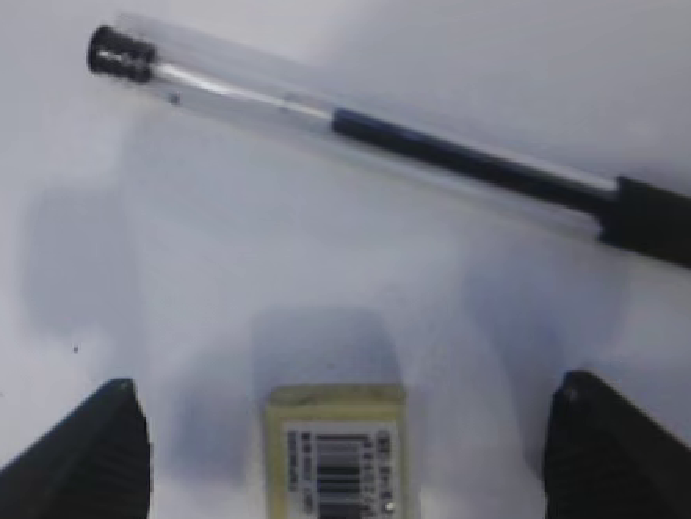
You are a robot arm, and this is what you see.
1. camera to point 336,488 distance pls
Point 336,488 sits about 4.6 inches away.
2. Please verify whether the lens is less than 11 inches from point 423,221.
Yes
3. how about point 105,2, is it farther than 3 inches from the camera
Yes
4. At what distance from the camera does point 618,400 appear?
The depth is 4.1 inches.
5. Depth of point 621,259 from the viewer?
Estimated at 4.7 inches.
